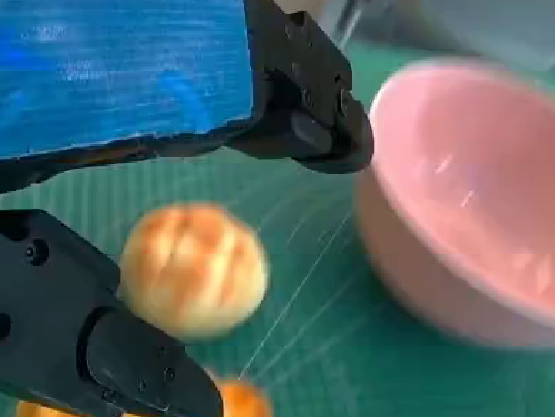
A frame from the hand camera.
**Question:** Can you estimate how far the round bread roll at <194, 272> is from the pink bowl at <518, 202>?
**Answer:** Around 259 millimeters.

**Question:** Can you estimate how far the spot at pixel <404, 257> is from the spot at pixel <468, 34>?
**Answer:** Around 1004 millimeters.

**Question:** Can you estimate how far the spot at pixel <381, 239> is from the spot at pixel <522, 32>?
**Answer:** Around 992 millimeters.

